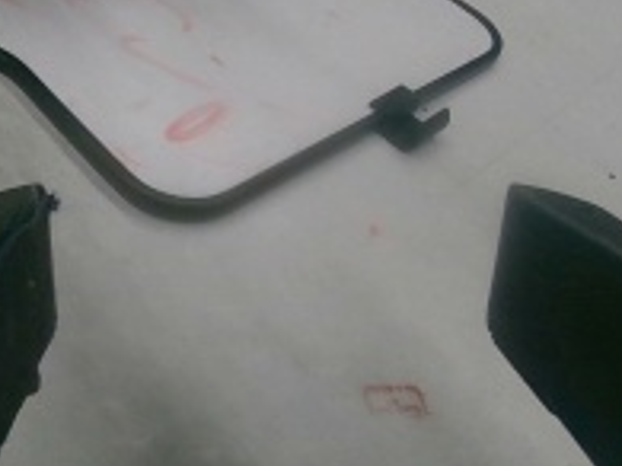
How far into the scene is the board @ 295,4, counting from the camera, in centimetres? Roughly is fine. 23
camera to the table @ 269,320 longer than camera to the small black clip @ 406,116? no
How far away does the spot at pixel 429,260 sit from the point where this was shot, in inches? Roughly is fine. 7
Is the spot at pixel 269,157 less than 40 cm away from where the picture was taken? yes
